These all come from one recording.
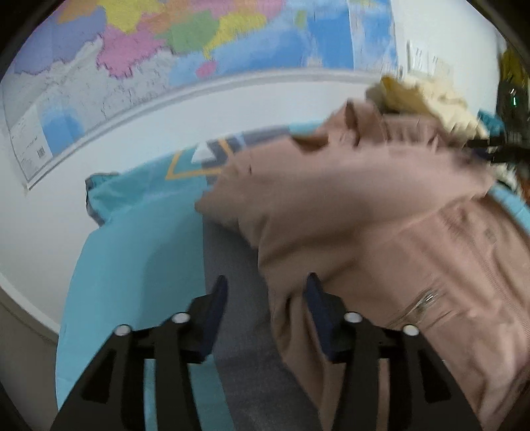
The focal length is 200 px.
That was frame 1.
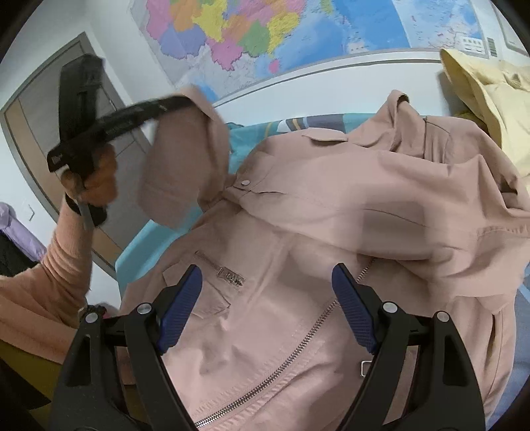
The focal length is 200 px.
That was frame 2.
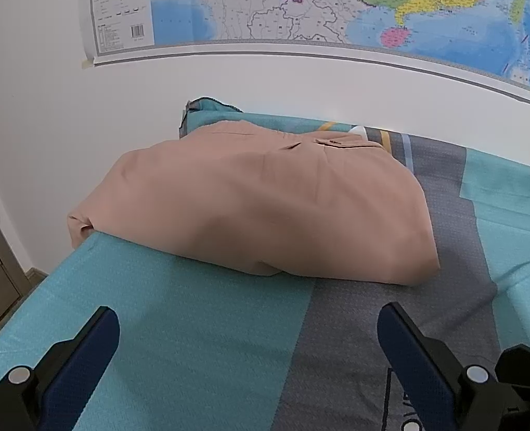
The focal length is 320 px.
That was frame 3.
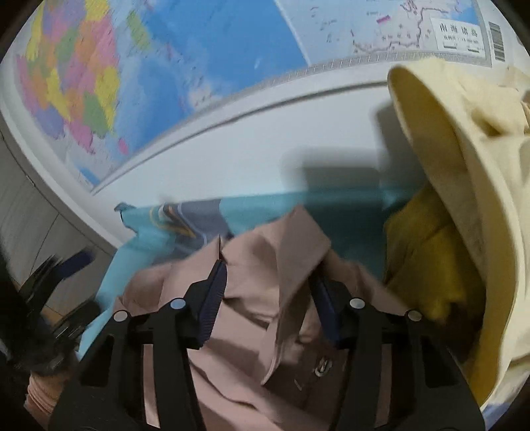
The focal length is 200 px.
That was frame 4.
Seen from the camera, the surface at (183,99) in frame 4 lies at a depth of 0.177 m.
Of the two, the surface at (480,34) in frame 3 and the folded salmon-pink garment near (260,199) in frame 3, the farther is the surface at (480,34) in frame 3.
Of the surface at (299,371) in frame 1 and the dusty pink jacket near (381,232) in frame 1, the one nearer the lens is the surface at (299,371) in frame 1.
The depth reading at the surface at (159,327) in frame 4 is 0.060 m.
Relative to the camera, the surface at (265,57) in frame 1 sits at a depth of 0.252 m.
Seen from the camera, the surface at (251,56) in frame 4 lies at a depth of 0.124 m.
